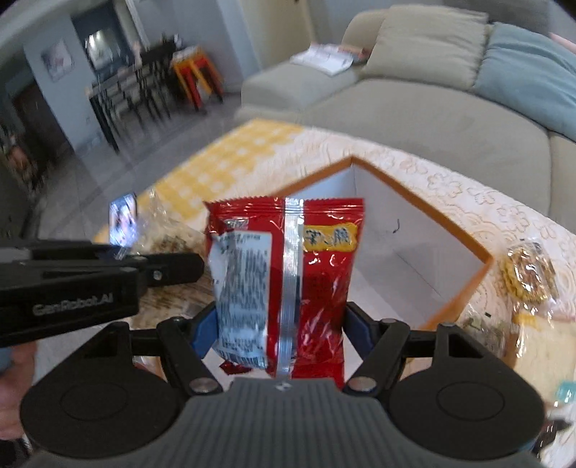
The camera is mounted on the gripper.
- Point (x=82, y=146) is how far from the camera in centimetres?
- About 320.0 cm
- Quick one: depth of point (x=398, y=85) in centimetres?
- About 70.4 cm
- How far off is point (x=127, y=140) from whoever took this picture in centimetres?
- About 254.3 cm
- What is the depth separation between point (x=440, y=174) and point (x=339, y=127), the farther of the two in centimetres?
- About 19.5 cm
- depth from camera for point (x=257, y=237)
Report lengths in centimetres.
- About 11.5 cm
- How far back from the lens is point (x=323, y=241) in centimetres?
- About 11.7 cm
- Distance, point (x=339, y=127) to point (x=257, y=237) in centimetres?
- About 59.3 cm
